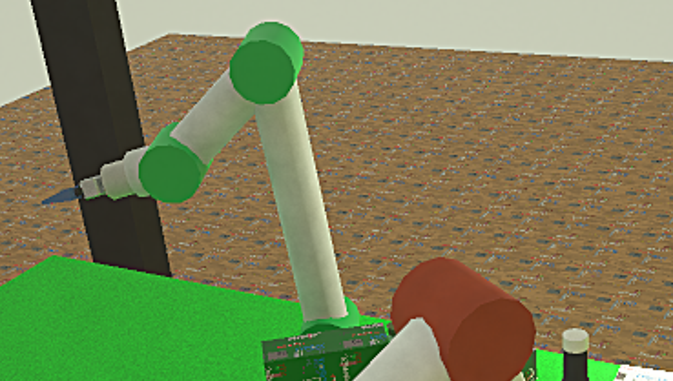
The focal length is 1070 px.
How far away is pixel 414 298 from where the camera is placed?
3.440ft

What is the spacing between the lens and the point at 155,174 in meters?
1.58

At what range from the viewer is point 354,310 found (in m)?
1.74

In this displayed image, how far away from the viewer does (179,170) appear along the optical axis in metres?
1.58

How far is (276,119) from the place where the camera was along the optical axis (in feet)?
5.09

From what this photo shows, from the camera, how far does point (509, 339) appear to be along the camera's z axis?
101.6 centimetres

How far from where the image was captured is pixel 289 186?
159.2 centimetres
